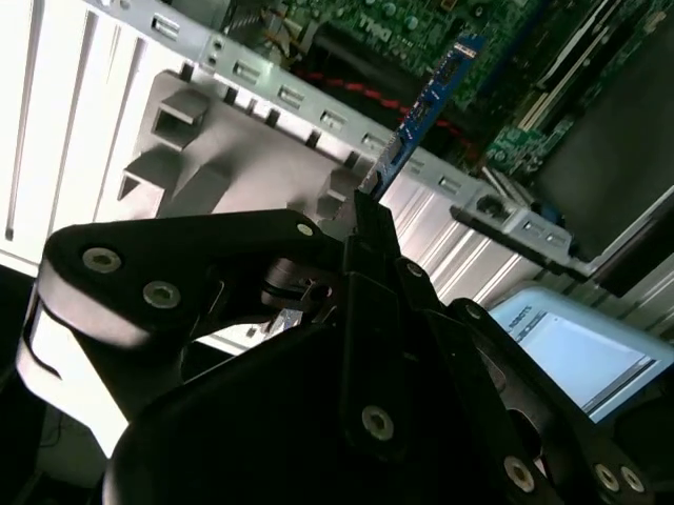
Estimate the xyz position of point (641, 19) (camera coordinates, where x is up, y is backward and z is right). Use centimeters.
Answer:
(16.6, -29.9, 22.2)

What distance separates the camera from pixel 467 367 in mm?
87

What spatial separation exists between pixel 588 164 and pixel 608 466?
0.28 meters

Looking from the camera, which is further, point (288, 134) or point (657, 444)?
point (657, 444)

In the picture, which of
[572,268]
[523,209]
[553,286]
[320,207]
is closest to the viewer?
[523,209]

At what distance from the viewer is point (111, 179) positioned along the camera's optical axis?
1.318 feet

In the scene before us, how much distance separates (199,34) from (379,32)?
17.8cm

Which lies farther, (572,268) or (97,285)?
(572,268)

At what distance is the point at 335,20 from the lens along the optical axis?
0.31 meters

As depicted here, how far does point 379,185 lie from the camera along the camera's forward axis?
0.17 metres

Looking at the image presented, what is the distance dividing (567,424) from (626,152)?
0.26 m

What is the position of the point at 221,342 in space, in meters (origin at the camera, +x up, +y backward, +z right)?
(-0.115, -0.511, -0.140)

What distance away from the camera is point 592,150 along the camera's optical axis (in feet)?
1.02

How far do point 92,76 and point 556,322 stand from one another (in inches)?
19.73

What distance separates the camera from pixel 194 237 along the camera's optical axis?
0.303 feet

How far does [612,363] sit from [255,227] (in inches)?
20.56

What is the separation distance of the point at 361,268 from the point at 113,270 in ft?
0.19

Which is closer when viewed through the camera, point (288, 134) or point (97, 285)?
point (97, 285)

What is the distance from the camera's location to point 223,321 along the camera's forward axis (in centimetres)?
10.5

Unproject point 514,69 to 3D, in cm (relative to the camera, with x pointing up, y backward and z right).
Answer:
(12.7, -29.3, 12.7)

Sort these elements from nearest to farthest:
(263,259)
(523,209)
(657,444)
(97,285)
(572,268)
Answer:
(97,285)
(263,259)
(523,209)
(572,268)
(657,444)

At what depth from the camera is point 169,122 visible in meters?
0.35

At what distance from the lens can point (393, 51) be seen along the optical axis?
1.029ft
